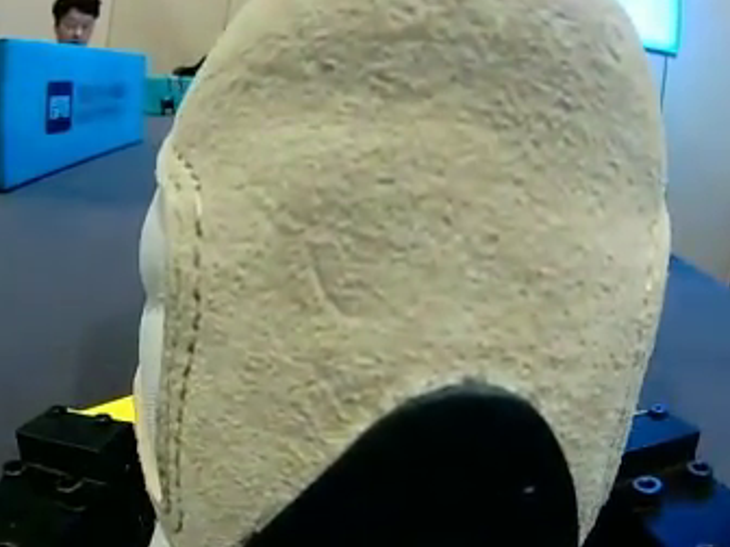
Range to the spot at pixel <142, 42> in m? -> about 2.21 m
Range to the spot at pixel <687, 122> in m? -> about 1.92 m
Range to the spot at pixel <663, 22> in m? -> about 1.14 m
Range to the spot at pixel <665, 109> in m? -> about 1.92 m
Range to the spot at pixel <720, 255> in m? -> about 2.15 m
